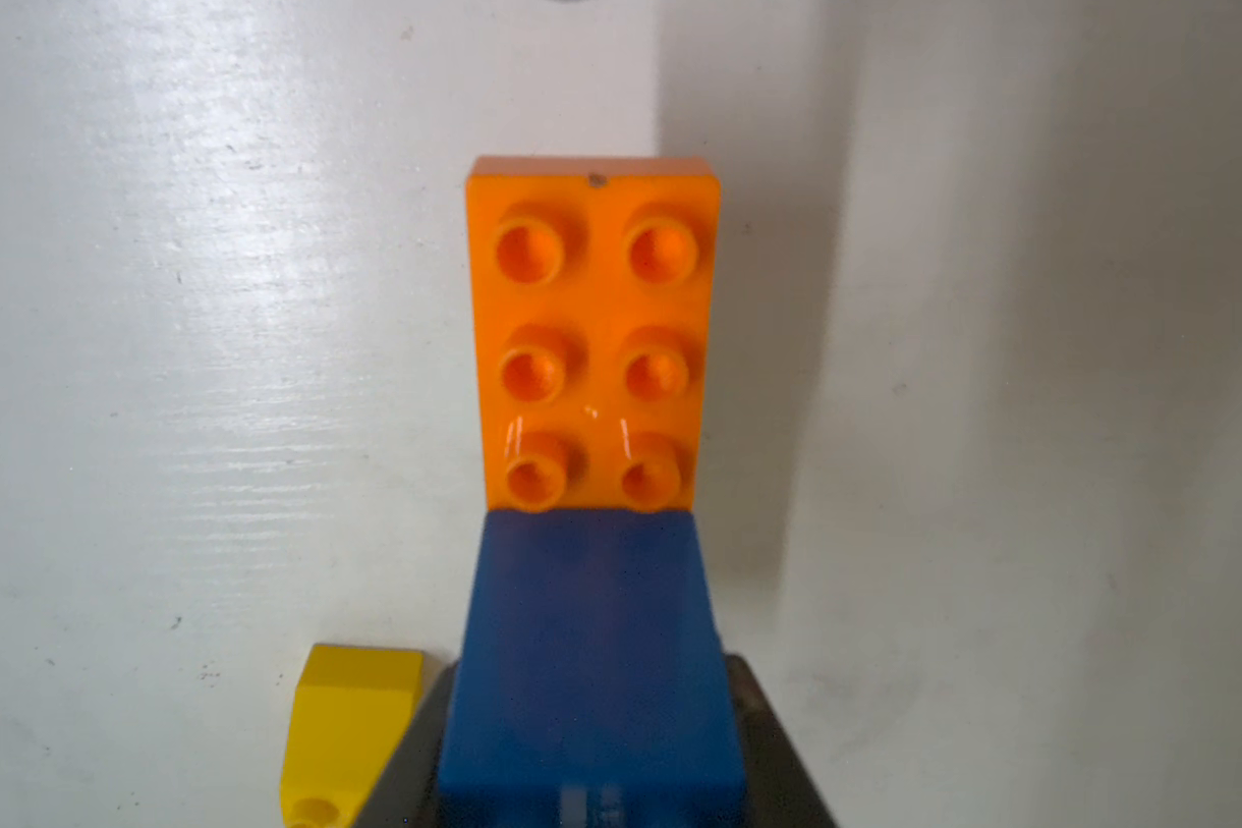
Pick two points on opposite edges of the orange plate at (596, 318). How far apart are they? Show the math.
True size ≈ 3.2 cm
Opposite edges: (474, 335), (708, 335)
Apparent size = 708 - 474 = 234 px
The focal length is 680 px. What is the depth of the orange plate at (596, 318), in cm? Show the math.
Distance from the camera = focal length · true size / apparent size = 680 · 3.2 / 234 = 9.3 cm
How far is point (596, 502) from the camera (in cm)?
10.3
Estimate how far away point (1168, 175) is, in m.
0.151
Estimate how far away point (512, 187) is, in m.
0.084
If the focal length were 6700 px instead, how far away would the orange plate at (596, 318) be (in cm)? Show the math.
Distance from the camera = focal length · true size / apparent size = 6700 · 3.2 / 234 = 91.6 cm
